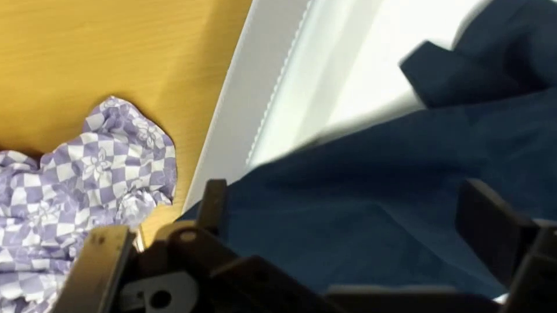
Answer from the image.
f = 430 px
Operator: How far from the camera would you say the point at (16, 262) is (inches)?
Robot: 14.8 inches.
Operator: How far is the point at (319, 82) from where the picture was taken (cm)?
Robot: 27.9 centimetres.
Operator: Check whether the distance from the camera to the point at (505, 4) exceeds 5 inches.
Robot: Yes.
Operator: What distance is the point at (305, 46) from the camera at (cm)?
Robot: 26.5 centimetres.
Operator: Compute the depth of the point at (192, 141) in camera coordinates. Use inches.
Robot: 17.6 inches.
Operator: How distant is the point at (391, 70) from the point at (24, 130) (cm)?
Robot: 35.2 centimetres.
